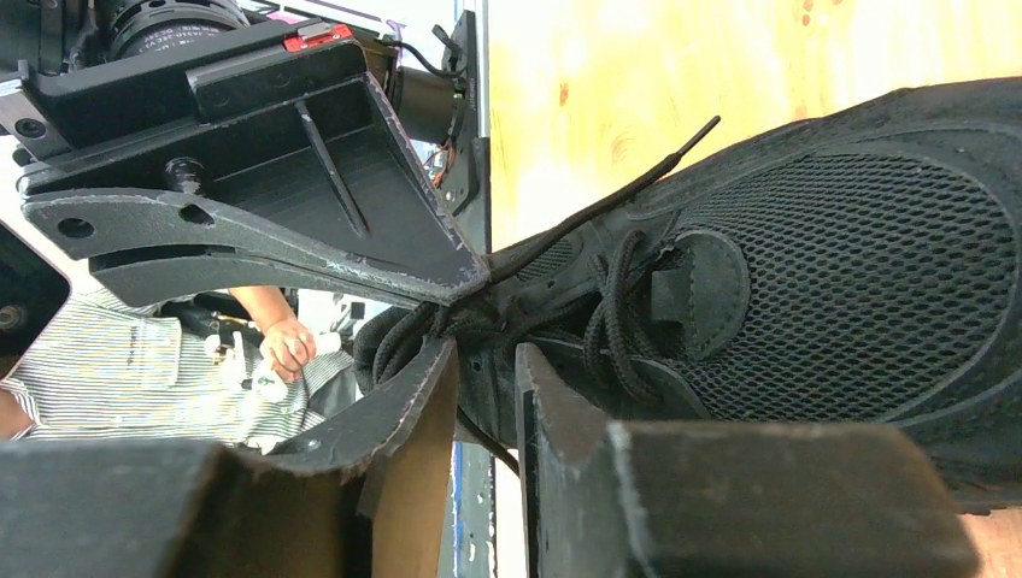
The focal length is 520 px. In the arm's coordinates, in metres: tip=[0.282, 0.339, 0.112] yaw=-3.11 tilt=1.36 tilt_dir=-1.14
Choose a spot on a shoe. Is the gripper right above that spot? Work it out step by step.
Shoe: at (786, 289)
Spot straight below the gripper: (725, 362)
Offset right in the image ≈ 0.075 m
Offset up in the image ≈ 0.004 m
Image right, in the arm's axes = (cos(yaw), sin(yaw)) = (cos(-3.11), sin(-3.11)) = (-1.000, -0.032)
Image up, in the arm's axes = (-sin(yaw), cos(yaw)) = (0.032, -1.000)
Move = offset right × image right + offset up × image up = 0.075 × (-1.000, -0.032) + 0.004 × (0.032, -1.000) = (-0.075, -0.006) m
New position = tip + move = (0.282, 0.339) + (-0.075, -0.006) = (0.207, 0.333) m
Length of the move = √((-0.075)² + (-0.006)²) = 0.075 m
Lined up (within 0.02 m)? 0.075 ≥ 0.02, so no
